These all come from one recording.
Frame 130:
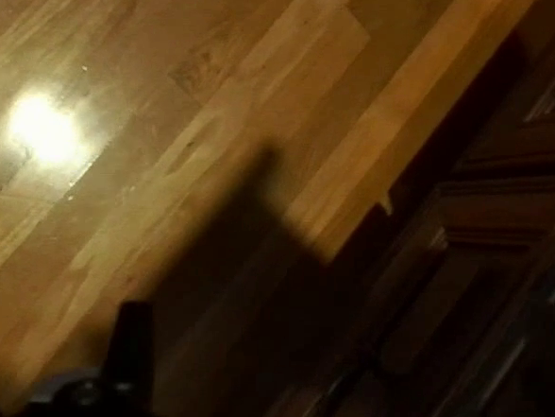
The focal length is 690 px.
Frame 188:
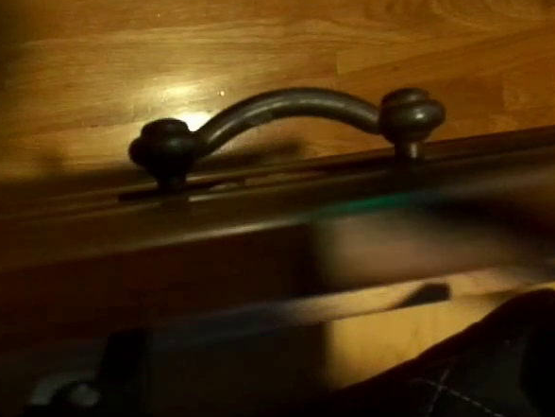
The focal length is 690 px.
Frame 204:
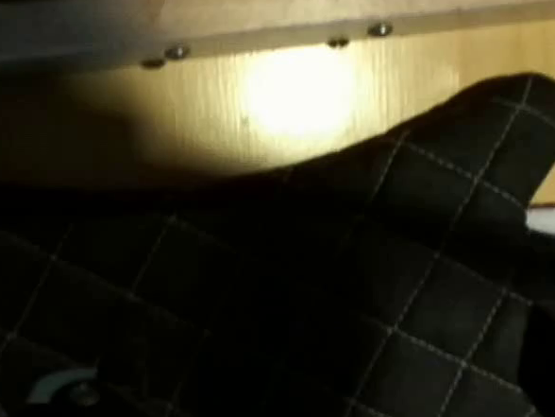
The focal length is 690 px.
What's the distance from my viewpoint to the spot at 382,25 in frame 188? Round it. roughly 0.87m
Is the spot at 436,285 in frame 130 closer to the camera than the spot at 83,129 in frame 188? yes
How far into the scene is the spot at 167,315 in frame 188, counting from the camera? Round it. roughly 0.14m
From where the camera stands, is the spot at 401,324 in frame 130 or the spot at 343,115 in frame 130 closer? the spot at 401,324 in frame 130
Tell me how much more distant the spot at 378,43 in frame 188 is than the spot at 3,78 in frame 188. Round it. roughly 0.12m
